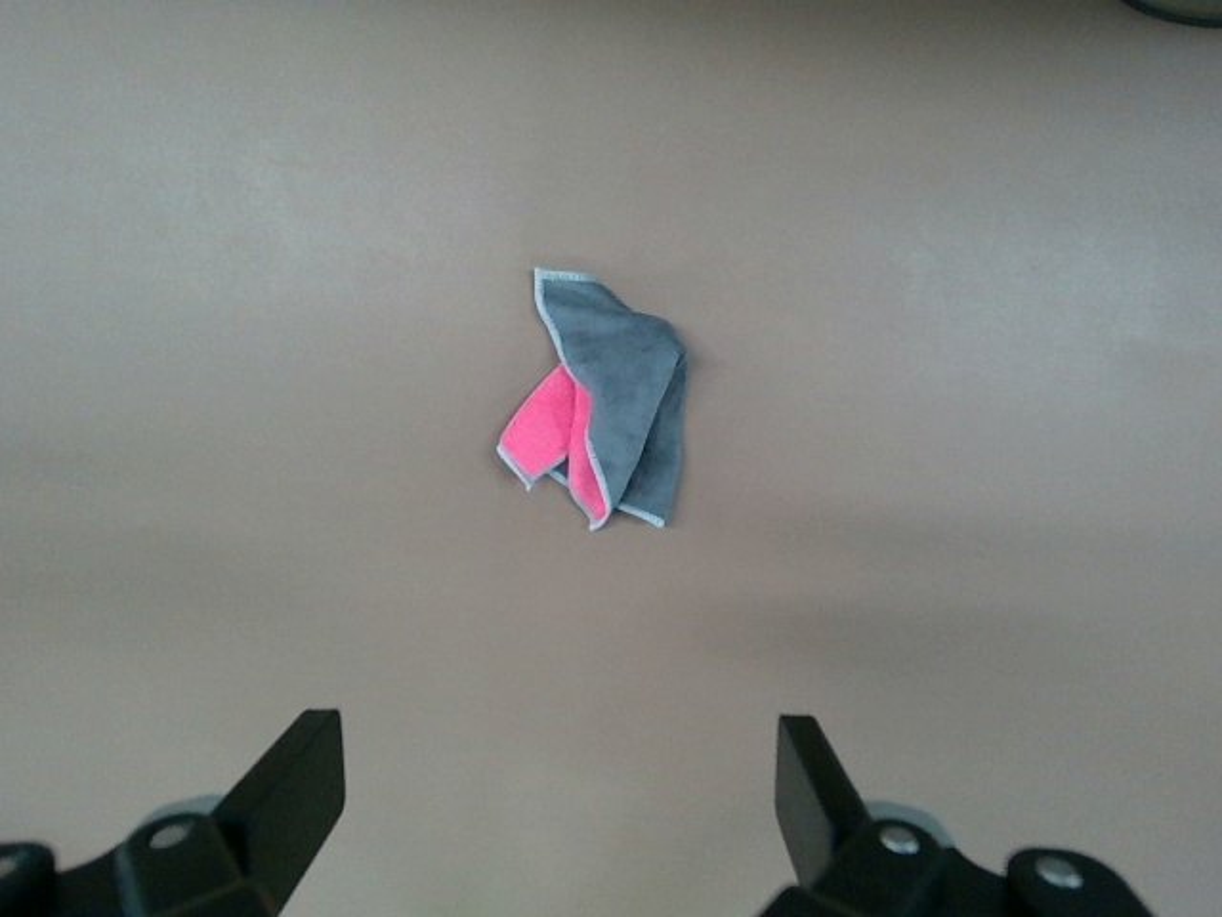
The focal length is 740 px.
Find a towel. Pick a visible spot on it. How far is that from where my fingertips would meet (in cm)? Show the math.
Where the fingertips would meet: at (567, 730), depth: about 16.4 cm
Towel: at (596, 428), depth: about 53.6 cm
Forward = object depth - fingertip depth = 53.6 - 16.4 = 37.2 cm
Right of the fingertips: about -0.3 cm
Down from the fingertips: about -8.3 cm
Distance = sqrt(forward^2 + right^2 + down^2) = sqrt(37.2^2 + (-0.3)^2 + (-8.3)^2) = 38.1 cm
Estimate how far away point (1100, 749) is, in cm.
62.0
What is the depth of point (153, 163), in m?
0.53
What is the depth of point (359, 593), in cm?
58.9
